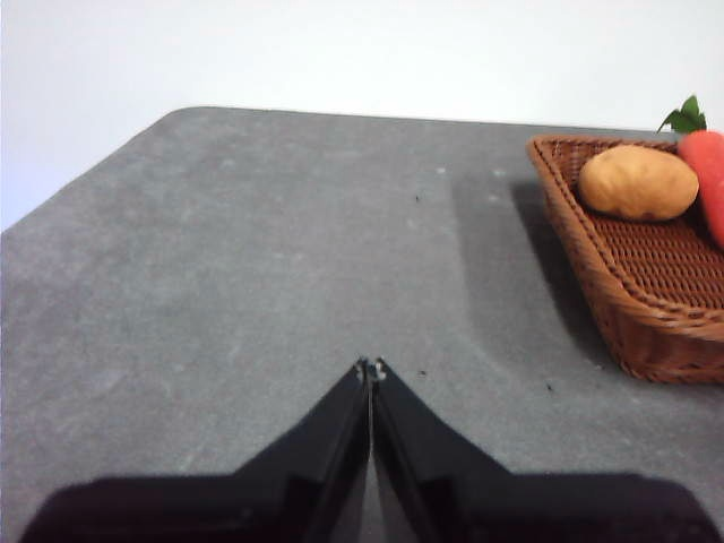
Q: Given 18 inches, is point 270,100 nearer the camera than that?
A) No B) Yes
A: A
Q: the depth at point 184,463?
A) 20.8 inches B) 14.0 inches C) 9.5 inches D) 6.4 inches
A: C
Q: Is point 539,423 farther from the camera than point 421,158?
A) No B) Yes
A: A
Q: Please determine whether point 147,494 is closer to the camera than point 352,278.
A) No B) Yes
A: B
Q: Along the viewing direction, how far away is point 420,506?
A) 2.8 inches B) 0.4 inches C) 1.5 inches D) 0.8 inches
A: A
